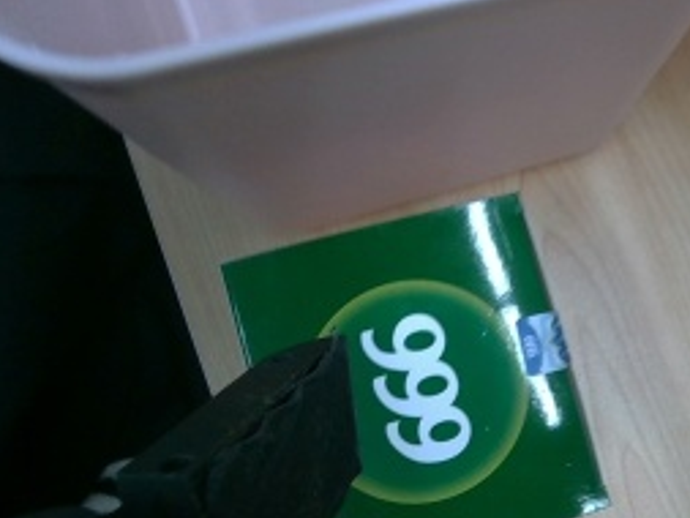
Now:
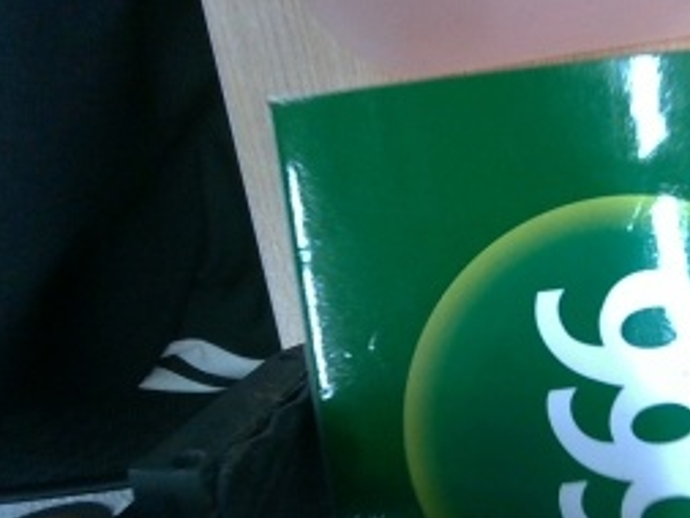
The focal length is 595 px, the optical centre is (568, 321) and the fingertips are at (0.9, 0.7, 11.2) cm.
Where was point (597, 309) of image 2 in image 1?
[391, 336]
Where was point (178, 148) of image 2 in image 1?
[117, 301]
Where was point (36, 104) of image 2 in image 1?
[21, 283]
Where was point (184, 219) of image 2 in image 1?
[122, 354]
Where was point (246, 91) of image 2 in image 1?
[181, 255]
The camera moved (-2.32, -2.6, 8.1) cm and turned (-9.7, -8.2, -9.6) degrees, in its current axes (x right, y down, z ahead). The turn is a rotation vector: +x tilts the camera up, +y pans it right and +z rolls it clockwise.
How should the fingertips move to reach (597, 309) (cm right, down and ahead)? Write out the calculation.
In image 1: (391, 336)
Lens distortion: small
Corrected for the turn = (391, 336) rotated by (9.7, 8.2, 9.6) degrees = (487, 214)
Disparity in x = 487 − 597 = -110 px
Pixels from centre = 487 − 568 = -81 px
Depth = (focal length × move right − pixels from centre × move ahead) ÷ disparity = (595 × (-2.32) − (-81) × 8.1) ÷ (-110) = (-1380.4 − (-656.1)) ÷ (-110) = -724.3 ÷ (-110) = 6.6 cm
Right of the camera = (x − centre x) × depth ÷ focal length = (597 − 568) × 6.6 ÷ 595 = 0.3 cm
Down from the camera = (y − centre y) × depth ÷ focal length = (309 − 321) × 6.6 ÷ 595 = -0.1 cm
From the fingertips = (right, down, depth) − fingertips = (0.3, -0.1, 6.6) − (0.9, 0.7, 11.2) = (-0.6, -0.8, -4.6) cm
Between the fingers? no
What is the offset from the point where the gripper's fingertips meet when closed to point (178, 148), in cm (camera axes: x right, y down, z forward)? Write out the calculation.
In image 1: (117, 301)
Lens distortion: small
Corrected for the turn = (117, 301) rotated by (9.7, 8.2, 9.6) degrees = (245, 141)
Disparity in x = 245 − 178 = 67 px
Pixels from centre = 245 − 568 = -323 px
Depth = (focal length × move right − pixels from centre × move ahead) ÷ disparity = (595 × (-2.32) − (-323) × 8.1) ÷ 67 = (-1380.4 − (-2616.3)) ÷ 67 = 1235.9 ÷ 67 = 18.4 cm
Right of the camera ≈ -12.2 cm
Down from the camera ≈ -5.4 cm
From the fingertips = (right, down, depth) − fingertips = (-12.2, -5.4, 18.4) − (0.9, 0.7, 11.2) = (-13.1, -6.1, 7.2) cm
Between the fingers? no
